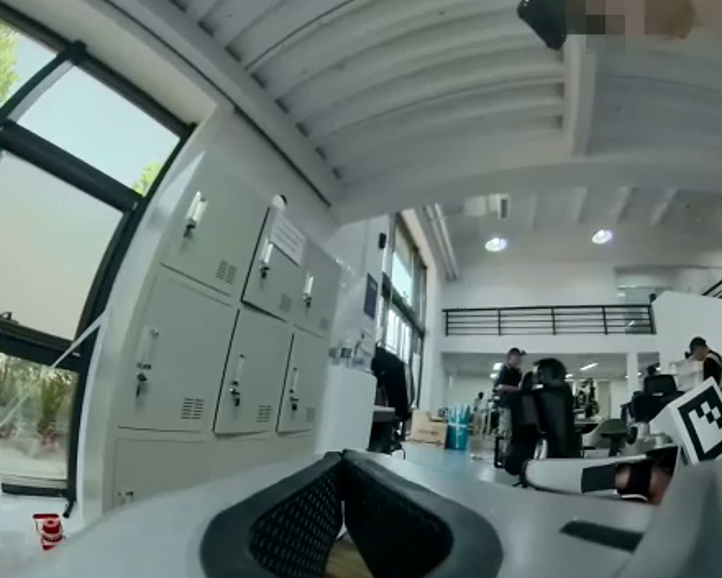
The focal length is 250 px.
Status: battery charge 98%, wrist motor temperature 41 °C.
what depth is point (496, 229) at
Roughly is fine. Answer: Around 6.0 m
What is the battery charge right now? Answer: 98%
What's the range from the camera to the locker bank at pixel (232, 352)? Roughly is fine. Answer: Around 0.7 m
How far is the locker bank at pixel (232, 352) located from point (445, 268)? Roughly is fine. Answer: Around 6.7 m
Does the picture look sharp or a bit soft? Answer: A bit soft
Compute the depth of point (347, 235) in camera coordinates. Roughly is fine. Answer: Around 2.5 m
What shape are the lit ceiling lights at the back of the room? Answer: Round
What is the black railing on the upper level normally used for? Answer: Stopping people from falling
